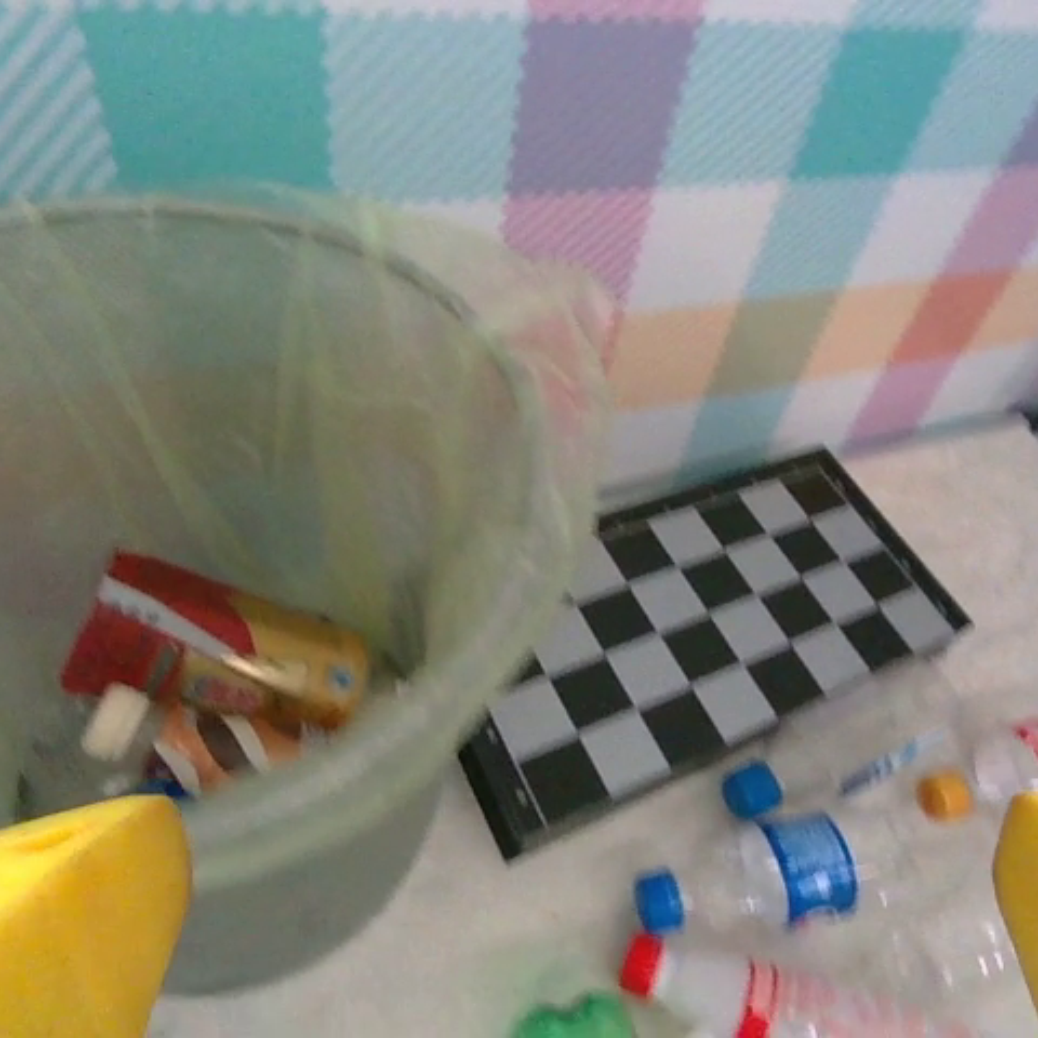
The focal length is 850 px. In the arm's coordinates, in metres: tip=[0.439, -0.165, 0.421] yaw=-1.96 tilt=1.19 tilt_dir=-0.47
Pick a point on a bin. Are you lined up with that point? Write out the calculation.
Bin: pixel (321, 401)
Spot straight below the gripper: below the picture
Error right in the picture ≈ -0.086 m
Error up in the picture ≈ 0.262 m
Picture right, in the arm's axes = (cos(yaw), sin(yaw)) = (cos(-1.96), sin(-1.96)) = (-0.379, -0.925)
Picture up, in the arm's axes = (-sin(yaw), cos(yaw)) = (0.925, -0.379)
Move = error right × picture right + error up × picture up = -0.086 × (-0.379, -0.925) + 0.262 × (0.925, -0.379) = (0.275, -0.020) m
New position = tip + move = (0.439, -0.165) + (0.275, -0.020) = (0.714, -0.185) m
Distance to move = √(0.275² + (-0.020)²) = 0.276 m
Lined up (within 0.02 m)? 0.276 ≥ 0.02, so no
